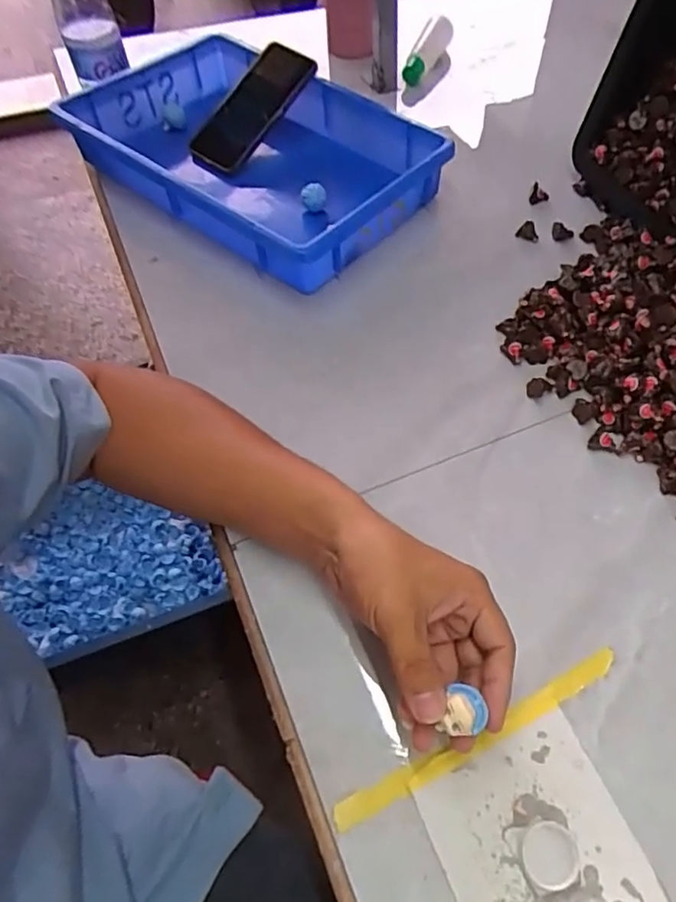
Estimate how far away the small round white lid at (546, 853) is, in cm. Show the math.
Endpoints: (550, 820), (550, 894)
Real size ≈ 4.2 cm
Size in the image = 894 - 820 = 74 px
Focal length ≈ 610 px
Distance from the camera = focal length · real size / size in the image = 610 · 4.2 / 74 = 34.6 cm
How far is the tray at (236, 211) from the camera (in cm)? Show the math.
Endpoints: (106, 81), (399, 227)
Real size ≈ 36.1 cm
Size in the image = √((399 - 106)² + (227 - 81)²) = 327 px
Distance from the camera = focal length · real size / size in the image = 610 · 36.1 / 327 = 67.3 cm
